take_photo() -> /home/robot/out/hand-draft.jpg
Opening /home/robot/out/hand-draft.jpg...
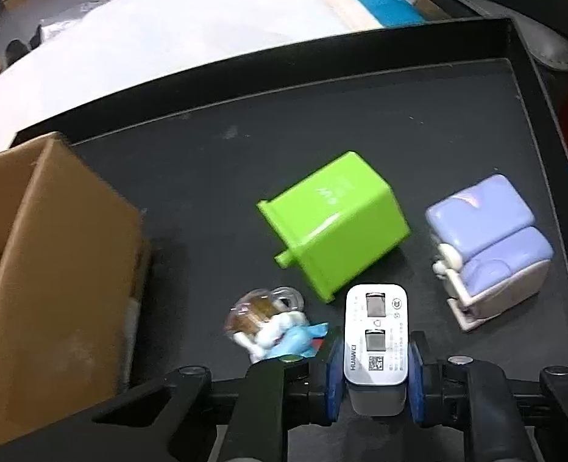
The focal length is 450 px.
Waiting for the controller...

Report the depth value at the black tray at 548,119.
Maybe 0.195 metres.

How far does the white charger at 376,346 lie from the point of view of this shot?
It's roughly 0.119 metres from the lens.

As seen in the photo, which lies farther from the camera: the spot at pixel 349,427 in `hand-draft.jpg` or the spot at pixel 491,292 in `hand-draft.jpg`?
That's the spot at pixel 349,427 in `hand-draft.jpg`.

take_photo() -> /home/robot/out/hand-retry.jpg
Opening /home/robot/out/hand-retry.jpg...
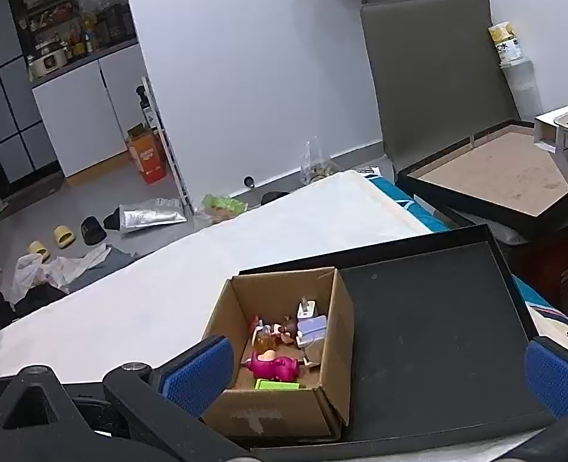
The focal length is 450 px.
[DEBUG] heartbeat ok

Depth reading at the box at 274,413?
The depth is 0.442 metres.

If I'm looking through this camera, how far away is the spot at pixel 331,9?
1.702 metres, roughly.

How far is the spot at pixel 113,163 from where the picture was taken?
About 2.883 metres from the camera.

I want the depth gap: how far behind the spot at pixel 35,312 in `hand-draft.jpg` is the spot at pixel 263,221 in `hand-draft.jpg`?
0.085 metres farther.

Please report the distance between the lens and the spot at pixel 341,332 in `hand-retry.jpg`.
It's 0.521 metres away.

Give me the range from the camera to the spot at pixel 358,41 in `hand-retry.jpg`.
Somewhere near 1.802 metres.

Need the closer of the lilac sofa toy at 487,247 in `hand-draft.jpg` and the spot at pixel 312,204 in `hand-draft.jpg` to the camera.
The lilac sofa toy at 487,247 in `hand-draft.jpg` is nearer.

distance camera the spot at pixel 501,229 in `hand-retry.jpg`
The camera is 0.711 metres from the spot at pixel 501,229 in `hand-retry.jpg`.

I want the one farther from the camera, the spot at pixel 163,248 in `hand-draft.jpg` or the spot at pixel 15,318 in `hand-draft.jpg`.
The more distant is the spot at pixel 163,248 in `hand-draft.jpg`.

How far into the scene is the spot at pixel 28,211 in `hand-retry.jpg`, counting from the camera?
I'd say 2.740 metres.

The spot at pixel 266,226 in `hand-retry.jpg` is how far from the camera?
About 0.901 metres.

